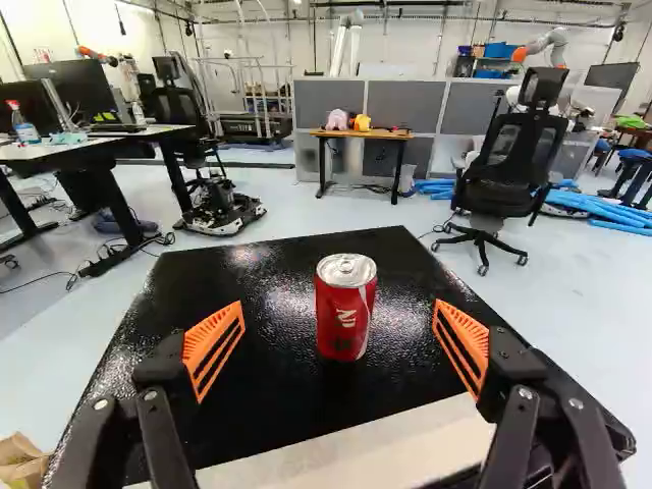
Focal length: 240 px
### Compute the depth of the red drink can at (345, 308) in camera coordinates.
0.21 meters.

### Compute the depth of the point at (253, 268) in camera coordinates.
0.40 meters.

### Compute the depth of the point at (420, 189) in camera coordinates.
3.00 meters.

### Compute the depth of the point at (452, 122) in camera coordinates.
2.73 meters.

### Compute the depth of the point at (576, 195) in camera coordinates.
2.56 meters.

